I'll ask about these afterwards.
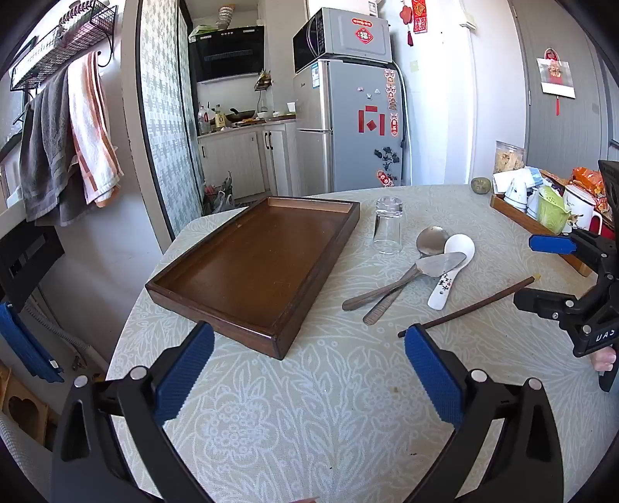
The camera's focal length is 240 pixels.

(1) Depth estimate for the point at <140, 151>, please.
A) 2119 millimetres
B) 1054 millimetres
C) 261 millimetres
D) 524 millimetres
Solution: D
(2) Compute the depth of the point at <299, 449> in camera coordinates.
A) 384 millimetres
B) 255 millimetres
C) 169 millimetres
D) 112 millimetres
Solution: D
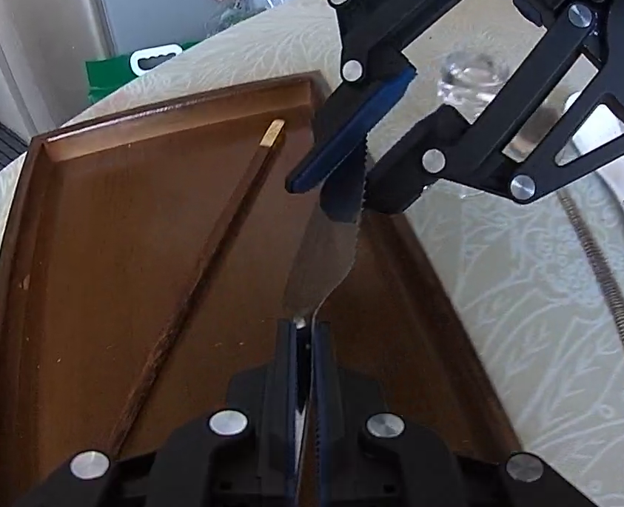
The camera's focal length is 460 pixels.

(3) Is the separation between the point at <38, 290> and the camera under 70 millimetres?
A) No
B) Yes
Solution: A
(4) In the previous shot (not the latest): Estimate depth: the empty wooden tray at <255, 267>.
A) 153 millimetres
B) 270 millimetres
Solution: B
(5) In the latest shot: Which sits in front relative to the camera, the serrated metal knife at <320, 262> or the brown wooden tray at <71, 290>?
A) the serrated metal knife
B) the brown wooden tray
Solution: A
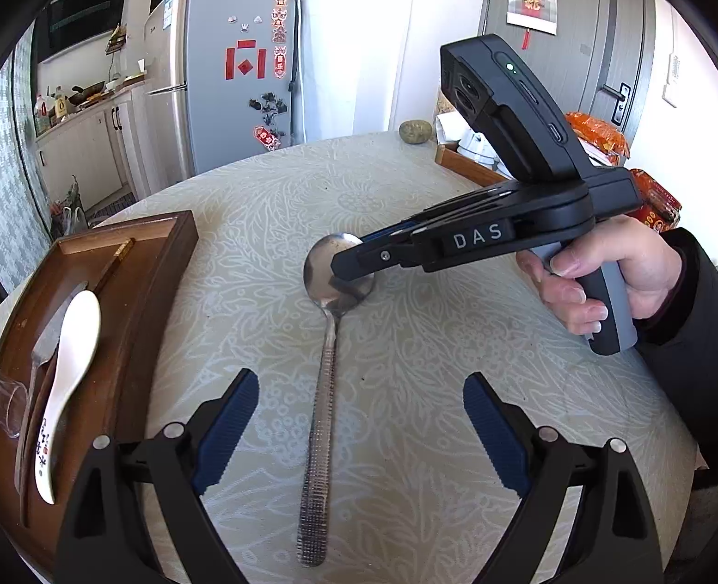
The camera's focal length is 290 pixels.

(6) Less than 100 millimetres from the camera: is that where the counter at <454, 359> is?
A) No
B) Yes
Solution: A
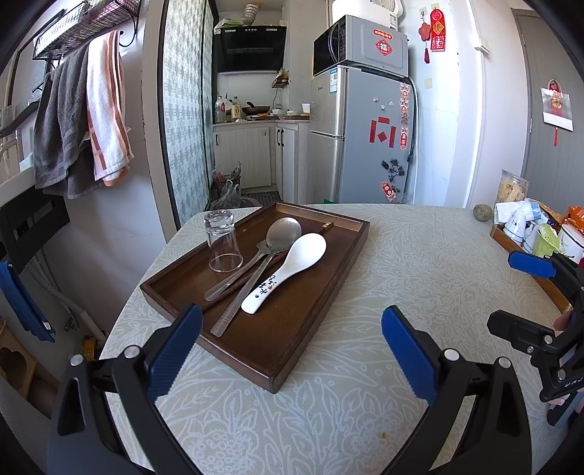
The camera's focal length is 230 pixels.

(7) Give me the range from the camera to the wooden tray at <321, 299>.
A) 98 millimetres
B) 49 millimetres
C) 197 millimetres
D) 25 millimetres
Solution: C
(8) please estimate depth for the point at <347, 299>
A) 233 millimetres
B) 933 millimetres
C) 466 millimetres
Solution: A
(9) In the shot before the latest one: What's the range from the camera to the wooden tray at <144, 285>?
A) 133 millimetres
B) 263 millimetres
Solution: A
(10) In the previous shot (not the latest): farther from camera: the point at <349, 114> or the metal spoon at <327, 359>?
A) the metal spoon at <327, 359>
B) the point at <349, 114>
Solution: B
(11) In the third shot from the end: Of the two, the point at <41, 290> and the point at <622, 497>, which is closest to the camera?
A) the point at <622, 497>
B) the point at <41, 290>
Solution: A
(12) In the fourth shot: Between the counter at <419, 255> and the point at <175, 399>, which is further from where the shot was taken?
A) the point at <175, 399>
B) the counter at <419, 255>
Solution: B
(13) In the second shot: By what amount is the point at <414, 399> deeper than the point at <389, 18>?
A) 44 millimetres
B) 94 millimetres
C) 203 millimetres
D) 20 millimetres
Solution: D
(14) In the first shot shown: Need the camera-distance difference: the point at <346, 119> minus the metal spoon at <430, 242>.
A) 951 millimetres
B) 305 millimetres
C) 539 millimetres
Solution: C
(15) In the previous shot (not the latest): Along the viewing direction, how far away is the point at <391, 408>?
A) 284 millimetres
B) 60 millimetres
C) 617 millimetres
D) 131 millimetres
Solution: D
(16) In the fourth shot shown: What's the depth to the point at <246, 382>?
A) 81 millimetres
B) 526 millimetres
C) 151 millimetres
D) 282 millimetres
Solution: C
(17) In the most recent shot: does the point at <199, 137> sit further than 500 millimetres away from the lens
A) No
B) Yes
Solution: B
